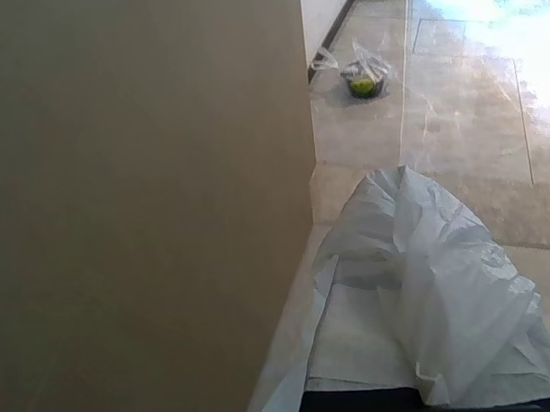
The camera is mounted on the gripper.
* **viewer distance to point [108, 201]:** 17.8 inches
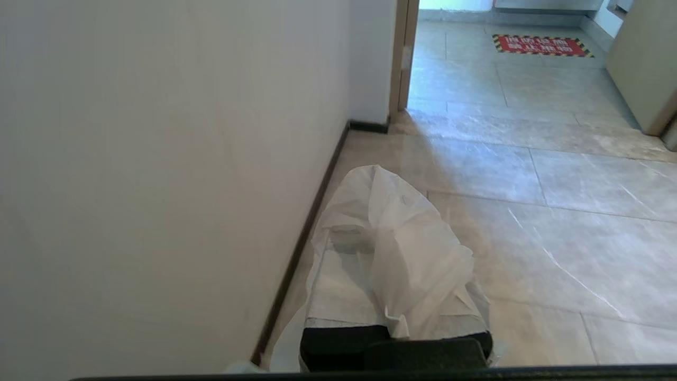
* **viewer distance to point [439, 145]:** 57.6 inches
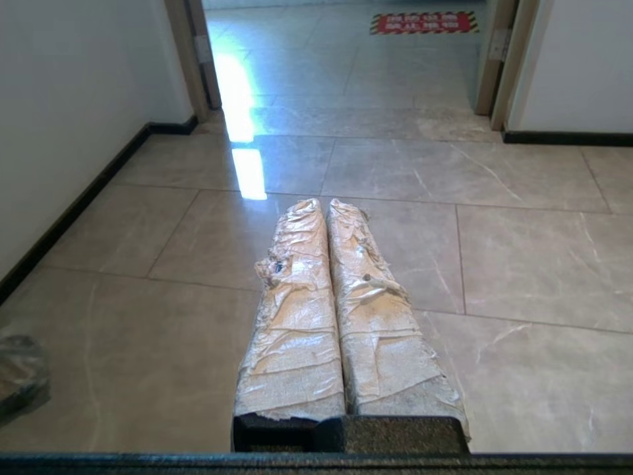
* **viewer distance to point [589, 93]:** 54.1 inches
